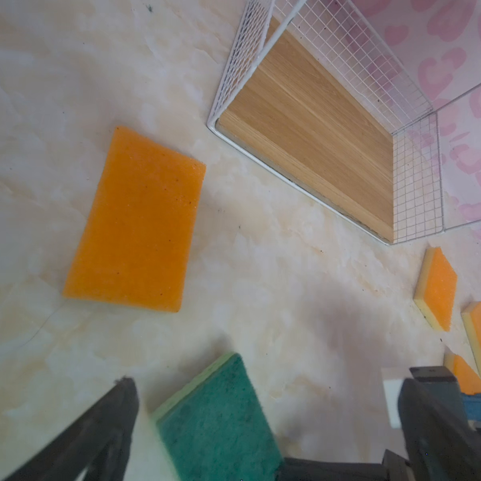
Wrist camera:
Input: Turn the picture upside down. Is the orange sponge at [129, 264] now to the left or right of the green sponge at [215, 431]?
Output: Right.
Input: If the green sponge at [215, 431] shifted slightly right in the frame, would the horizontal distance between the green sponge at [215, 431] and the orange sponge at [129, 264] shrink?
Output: No.
